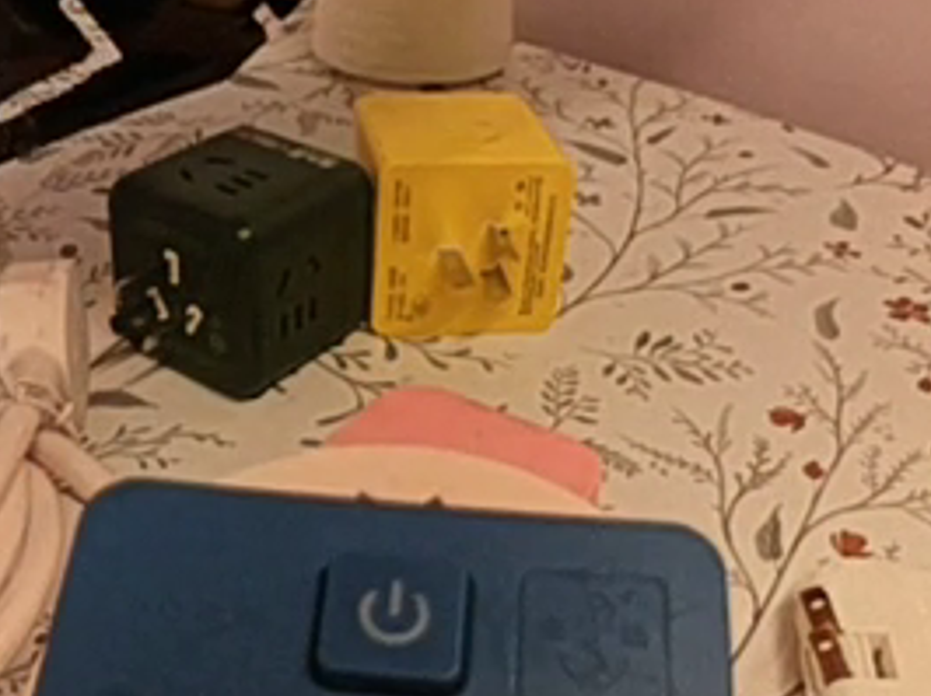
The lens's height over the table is 0.195m.
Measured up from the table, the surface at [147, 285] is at 0.027m.
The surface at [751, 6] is 0.036m above the table.
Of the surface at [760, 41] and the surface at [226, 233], the surface at [760, 41] is lower.
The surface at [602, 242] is 0.000m above the table.
